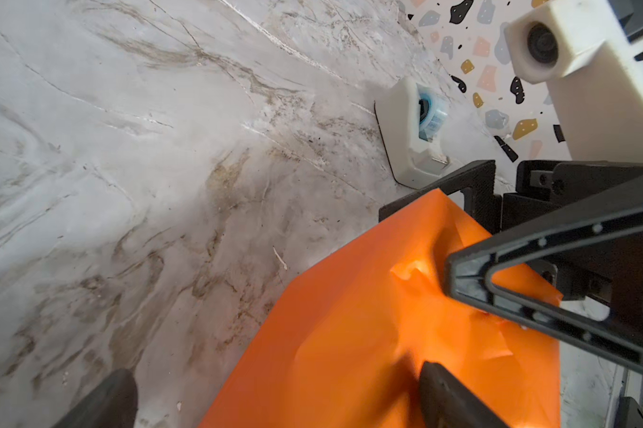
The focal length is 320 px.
- How far past the fingertips, in the pointing direction, is the small white tape dispenser at [416, 127]?
- 28.4 centimetres
- I need to center on the small white tape dispenser at [416, 127]. Shift left or right?
- Right
- gap between jaw tips and the paper at [347, 374]?
- 2.0 centimetres
